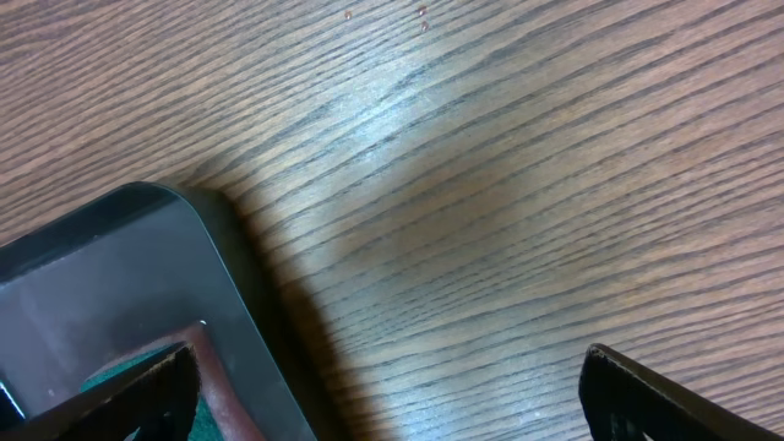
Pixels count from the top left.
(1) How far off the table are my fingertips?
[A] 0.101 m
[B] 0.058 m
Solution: [A] 0.101 m
